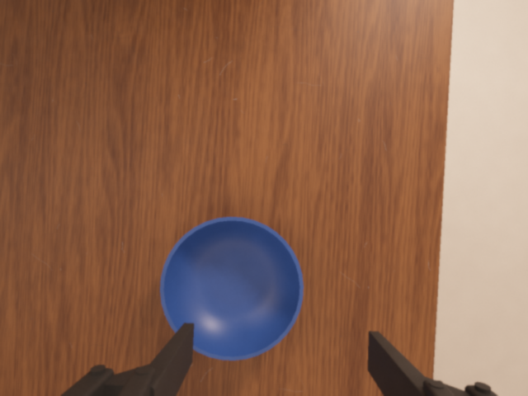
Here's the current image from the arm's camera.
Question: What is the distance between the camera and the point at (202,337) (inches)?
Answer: 10.0 in, roughly.

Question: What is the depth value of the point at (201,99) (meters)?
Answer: Its depth is about 0.280 m.

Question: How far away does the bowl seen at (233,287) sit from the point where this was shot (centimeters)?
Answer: The bowl seen at (233,287) sits about 27.4 cm away.

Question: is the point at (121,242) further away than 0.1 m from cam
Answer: Yes

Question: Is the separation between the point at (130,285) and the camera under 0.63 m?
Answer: Yes

